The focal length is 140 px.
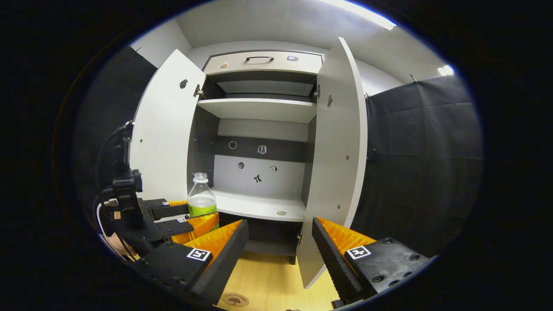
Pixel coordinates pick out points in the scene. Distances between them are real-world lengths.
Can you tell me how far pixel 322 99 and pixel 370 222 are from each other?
112.2 centimetres

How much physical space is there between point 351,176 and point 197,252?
0.738ft

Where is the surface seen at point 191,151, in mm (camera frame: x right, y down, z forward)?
(-343, -35, 475)

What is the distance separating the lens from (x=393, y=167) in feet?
2.467

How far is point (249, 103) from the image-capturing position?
1.512 feet

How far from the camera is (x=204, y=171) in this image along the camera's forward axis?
593 millimetres

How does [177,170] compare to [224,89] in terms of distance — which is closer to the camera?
[177,170]

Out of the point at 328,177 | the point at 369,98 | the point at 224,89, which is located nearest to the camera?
the point at 328,177

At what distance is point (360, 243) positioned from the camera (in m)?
0.073

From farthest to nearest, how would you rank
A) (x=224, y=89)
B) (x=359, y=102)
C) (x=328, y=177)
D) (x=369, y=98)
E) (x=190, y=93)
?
(x=369, y=98) > (x=224, y=89) > (x=190, y=93) > (x=328, y=177) > (x=359, y=102)

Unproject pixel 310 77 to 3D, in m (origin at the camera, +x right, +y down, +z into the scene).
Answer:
(0.138, -0.378, 0.464)

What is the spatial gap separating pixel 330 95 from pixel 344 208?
0.992ft

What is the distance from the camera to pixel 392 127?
0.794m

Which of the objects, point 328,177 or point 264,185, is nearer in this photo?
point 328,177

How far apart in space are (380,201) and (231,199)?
105.1 cm

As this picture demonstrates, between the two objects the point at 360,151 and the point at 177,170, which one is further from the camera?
the point at 177,170

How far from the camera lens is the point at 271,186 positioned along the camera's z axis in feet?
2.225

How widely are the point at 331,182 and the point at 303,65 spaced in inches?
19.78

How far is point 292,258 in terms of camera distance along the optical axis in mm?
481

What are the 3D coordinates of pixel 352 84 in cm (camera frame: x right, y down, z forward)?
(13.7, -15.6, 18.9)

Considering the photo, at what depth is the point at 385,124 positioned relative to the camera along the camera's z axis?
0.873 m

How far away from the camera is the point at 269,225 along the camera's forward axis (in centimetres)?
69.1

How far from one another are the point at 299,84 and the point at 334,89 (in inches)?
13.53
